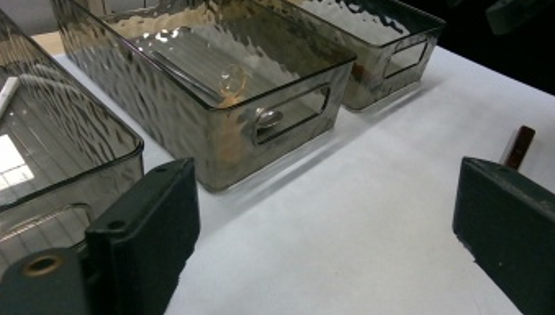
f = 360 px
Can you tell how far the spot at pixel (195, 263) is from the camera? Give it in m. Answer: About 0.224 m
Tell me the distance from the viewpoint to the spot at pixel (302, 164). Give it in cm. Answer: About 30.4 cm
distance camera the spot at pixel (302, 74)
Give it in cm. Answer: About 35.6 cm
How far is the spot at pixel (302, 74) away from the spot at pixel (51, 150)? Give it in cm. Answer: About 22.4 cm
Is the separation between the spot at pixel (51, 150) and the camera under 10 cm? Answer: No
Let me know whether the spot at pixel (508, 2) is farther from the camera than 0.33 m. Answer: No
